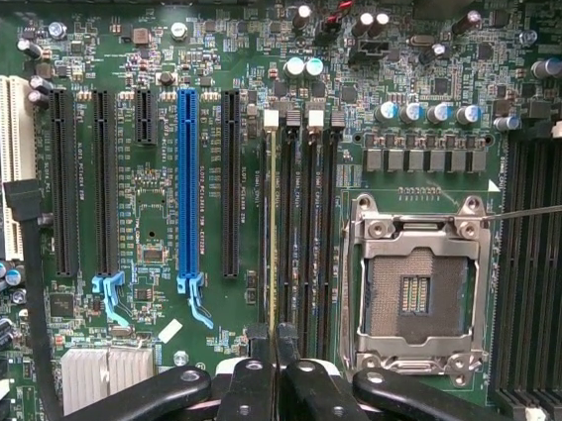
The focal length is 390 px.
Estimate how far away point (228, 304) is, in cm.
20.6
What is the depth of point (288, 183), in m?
0.20
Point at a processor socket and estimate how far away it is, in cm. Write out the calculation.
Location: (415, 271)
Edge pixels: (342, 288), (485, 292)
Apparent size = √((485 − 342)² + (292 − 288)²) = 143 px
Actual size ≈ 7.7 cm
Depth = focal length × actual size / apparent size = 390 × 7.7 / 143 = 21.0 cm
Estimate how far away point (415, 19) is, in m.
0.19
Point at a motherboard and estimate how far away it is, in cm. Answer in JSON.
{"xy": [243, 165], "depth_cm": 19.9}
